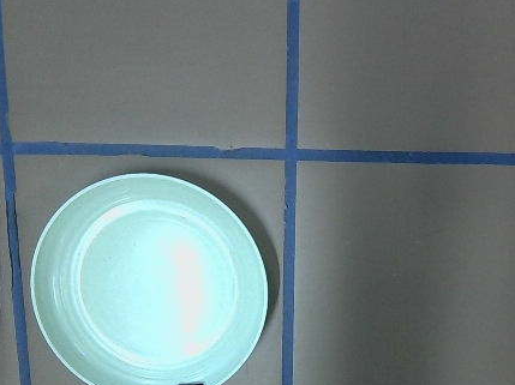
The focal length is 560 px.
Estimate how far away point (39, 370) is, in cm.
51.0
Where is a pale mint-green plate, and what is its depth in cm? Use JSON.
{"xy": [149, 283], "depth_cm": 48.9}
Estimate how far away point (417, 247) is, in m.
0.486
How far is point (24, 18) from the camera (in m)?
0.449
